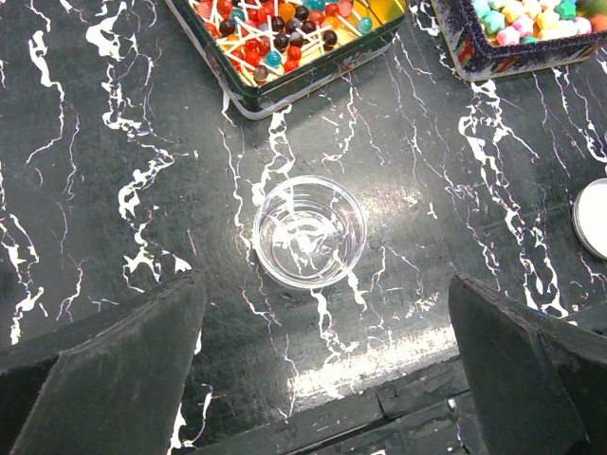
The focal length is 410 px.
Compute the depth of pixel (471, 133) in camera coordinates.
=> Around 39.8 cm.
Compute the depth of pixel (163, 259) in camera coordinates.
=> Around 34.1 cm.
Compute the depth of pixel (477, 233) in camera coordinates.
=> Around 37.8 cm.
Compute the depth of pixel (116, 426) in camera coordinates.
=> Around 9.1 cm.
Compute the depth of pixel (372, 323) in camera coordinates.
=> Around 35.1 cm.
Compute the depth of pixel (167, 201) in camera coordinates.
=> Around 35.1 cm.
